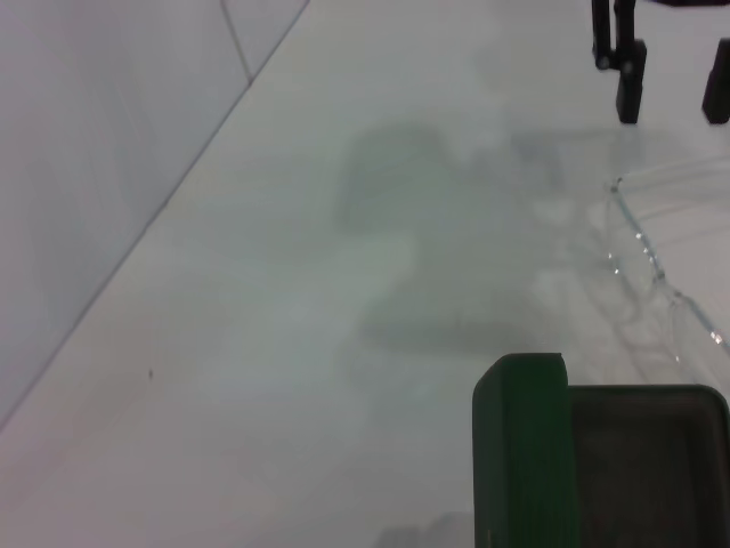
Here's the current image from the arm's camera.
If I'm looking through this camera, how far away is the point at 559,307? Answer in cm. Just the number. 40.4
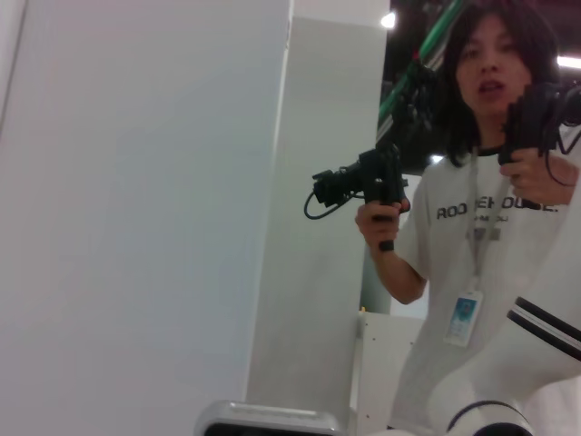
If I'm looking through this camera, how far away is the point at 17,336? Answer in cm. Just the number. 73.7
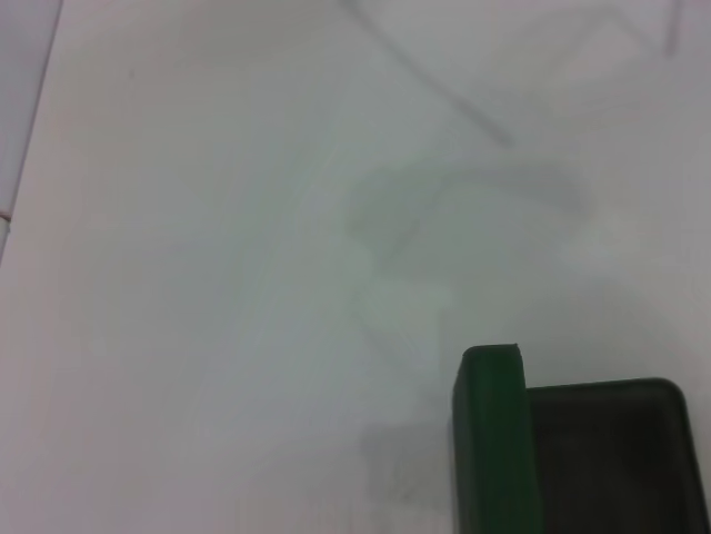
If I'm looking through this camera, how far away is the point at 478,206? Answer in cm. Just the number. 31.4
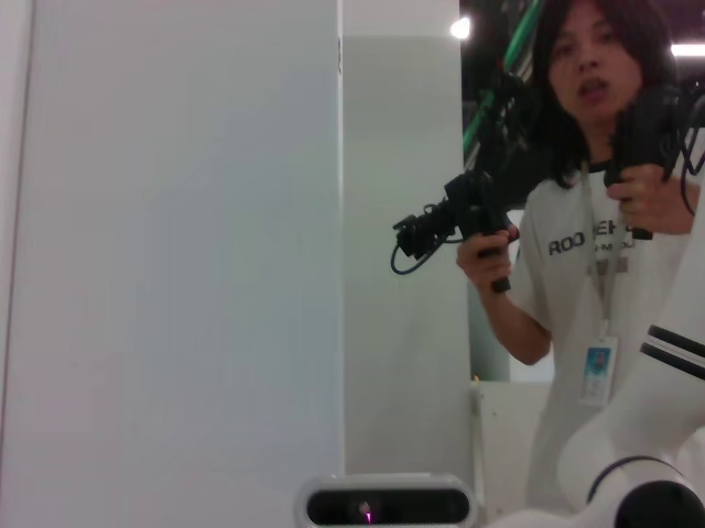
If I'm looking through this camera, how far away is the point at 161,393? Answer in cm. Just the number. 76.8
